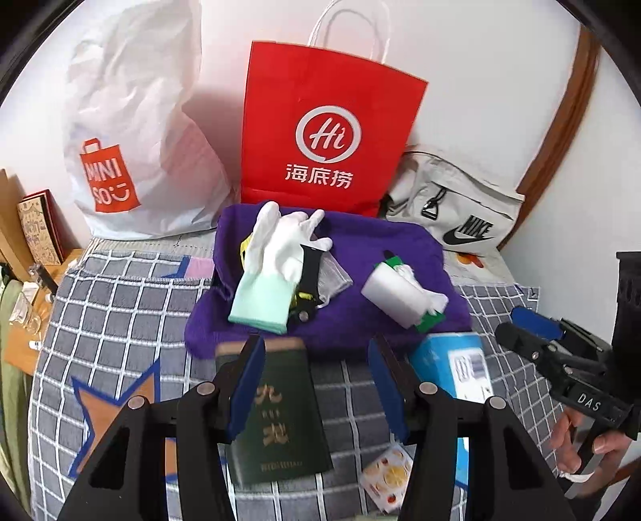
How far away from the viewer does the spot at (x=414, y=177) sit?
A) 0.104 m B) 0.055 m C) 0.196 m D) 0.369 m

D) 0.369 m

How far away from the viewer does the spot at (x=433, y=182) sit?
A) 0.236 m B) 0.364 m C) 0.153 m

B) 0.364 m

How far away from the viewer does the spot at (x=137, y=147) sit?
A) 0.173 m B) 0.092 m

A) 0.173 m

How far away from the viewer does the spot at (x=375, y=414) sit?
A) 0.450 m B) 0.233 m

B) 0.233 m

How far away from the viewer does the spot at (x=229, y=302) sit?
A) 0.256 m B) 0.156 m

A) 0.256 m

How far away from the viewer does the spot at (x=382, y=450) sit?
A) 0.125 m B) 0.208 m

B) 0.208 m

